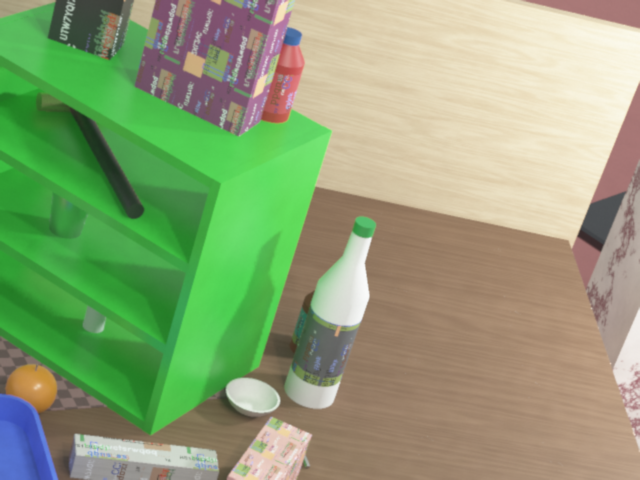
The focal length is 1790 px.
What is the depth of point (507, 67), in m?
3.103
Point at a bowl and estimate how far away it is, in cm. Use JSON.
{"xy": [252, 397], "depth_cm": 259.3}
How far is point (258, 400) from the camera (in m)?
2.591
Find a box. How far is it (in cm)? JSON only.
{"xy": [138, 460], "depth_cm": 234.5}
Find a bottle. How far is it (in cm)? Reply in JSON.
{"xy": [331, 324], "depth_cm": 254.7}
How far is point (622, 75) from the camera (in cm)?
312.4
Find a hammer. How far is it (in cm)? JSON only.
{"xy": [99, 153], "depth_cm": 247.6}
